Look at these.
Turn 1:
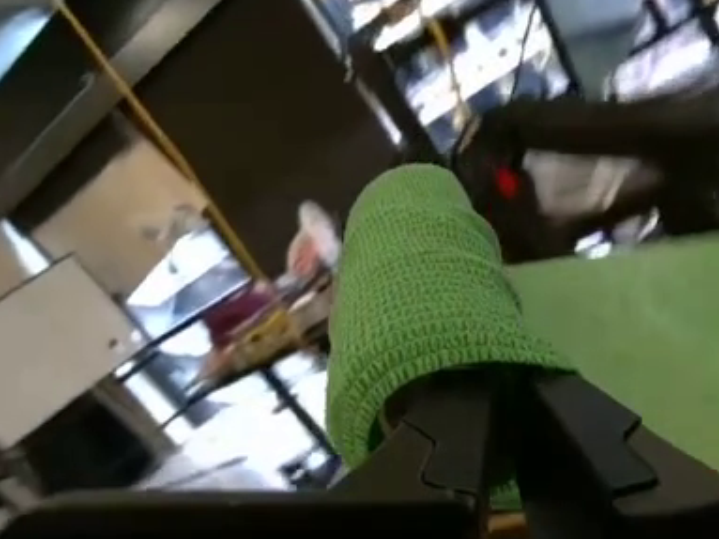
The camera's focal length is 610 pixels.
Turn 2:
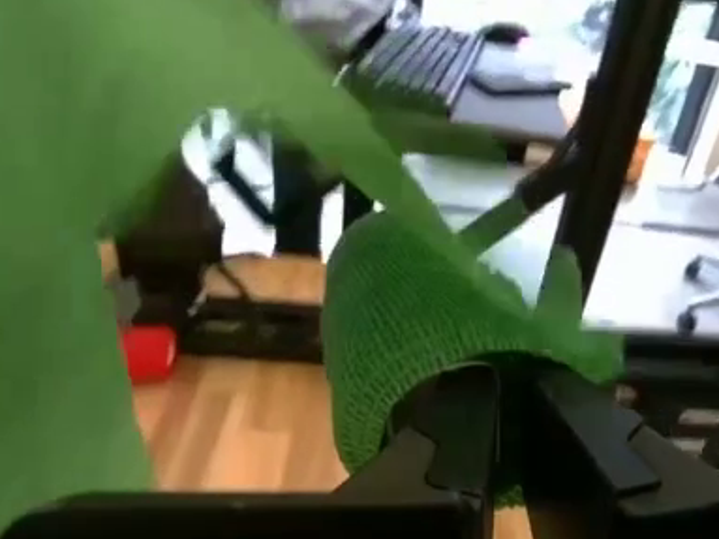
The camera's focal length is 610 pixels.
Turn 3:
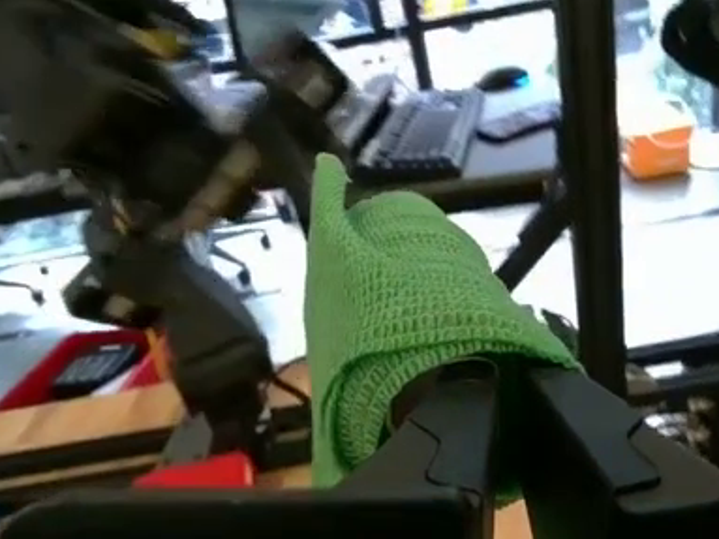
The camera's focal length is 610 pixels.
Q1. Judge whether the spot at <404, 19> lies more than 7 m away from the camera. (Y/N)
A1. N.

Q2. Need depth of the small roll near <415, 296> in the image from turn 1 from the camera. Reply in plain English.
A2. The camera is separated from the small roll near <415, 296> in the image from turn 1 by 0.10 m.

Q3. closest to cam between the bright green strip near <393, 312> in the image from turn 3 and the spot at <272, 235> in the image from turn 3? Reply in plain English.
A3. Of the bright green strip near <393, 312> in the image from turn 3 and the spot at <272, 235> in the image from turn 3, the shallower in depth is the bright green strip near <393, 312> in the image from turn 3.

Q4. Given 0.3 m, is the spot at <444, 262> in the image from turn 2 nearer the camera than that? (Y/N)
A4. Y.

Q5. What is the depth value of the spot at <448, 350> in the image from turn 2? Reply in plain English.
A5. The camera's distance to the spot at <448, 350> in the image from turn 2 comes out to 0.10 m.

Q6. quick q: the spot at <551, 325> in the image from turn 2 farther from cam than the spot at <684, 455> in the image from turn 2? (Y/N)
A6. Y.

